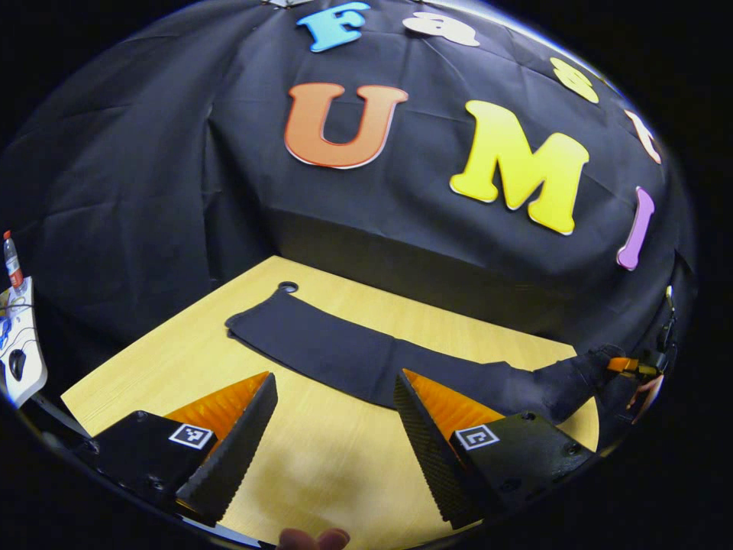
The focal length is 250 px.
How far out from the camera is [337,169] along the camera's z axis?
1.793 ft

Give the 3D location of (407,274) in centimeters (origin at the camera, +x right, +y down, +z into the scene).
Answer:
(11.0, -0.1, 64.8)

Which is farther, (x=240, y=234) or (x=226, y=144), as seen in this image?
(x=240, y=234)

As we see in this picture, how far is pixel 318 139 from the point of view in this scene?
1.718 ft

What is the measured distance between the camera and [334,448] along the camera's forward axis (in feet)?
0.814

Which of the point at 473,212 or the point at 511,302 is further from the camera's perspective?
the point at 511,302

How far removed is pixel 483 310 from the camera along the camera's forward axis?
0.652 metres

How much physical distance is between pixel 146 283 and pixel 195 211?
1.053 ft

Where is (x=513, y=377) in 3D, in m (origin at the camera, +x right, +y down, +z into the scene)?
(0.315, 0.239, 0.403)

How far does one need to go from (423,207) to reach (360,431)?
1.718 feet

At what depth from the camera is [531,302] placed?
0.588 metres

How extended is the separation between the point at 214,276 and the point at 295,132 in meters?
0.623

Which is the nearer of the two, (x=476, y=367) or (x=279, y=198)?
(x=476, y=367)

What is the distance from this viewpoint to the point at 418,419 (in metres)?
0.098

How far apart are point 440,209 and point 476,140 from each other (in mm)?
216

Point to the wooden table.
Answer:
(329, 466)

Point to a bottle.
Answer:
[12, 260]

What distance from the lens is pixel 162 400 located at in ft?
0.698

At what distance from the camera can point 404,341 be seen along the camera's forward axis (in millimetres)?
507
